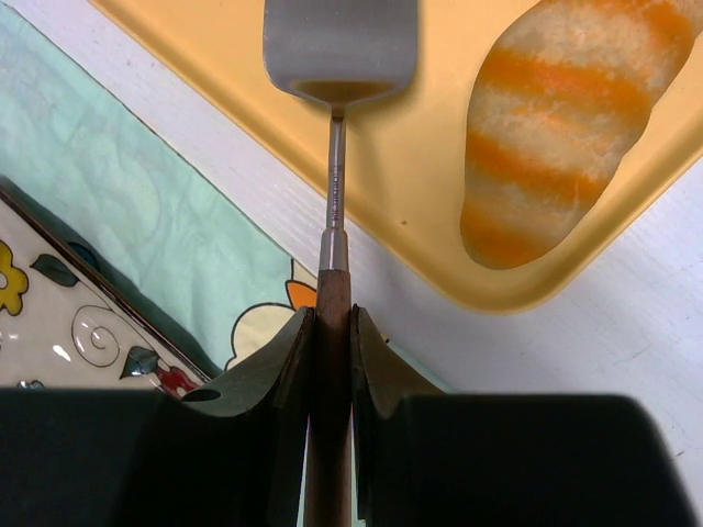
Looking at the point at (382, 362) and the point at (257, 102), the camera sits closer to the point at (382, 362).
Comparing the point at (120, 372) with the point at (308, 477), the object at greater depth is the point at (120, 372).
The depth at the point at (319, 71) is 16 cm.
For the point at (126, 379) versus the point at (612, 294), the deeper object is the point at (126, 379).
The point at (126, 379) and the point at (308, 477) sit about 19 cm from each other.
